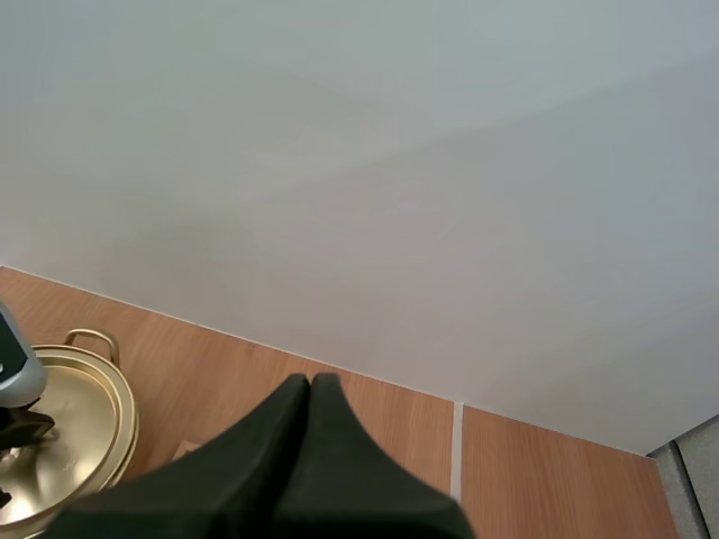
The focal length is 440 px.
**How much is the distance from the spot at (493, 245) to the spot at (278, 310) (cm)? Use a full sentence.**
The direct distance between the spot at (493, 245) and the spot at (278, 310) works out to 25.4 cm.

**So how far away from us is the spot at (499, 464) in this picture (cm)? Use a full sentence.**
The spot at (499, 464) sits 51.0 cm from the camera.

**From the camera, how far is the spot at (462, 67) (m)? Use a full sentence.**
The estimated depth of the spot at (462, 67) from the camera is 0.289 m.

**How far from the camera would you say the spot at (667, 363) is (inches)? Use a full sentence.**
The depth of the spot at (667, 363) is 17.3 in.

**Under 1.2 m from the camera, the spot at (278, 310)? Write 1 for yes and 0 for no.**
1

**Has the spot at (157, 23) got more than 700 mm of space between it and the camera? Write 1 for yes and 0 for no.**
0

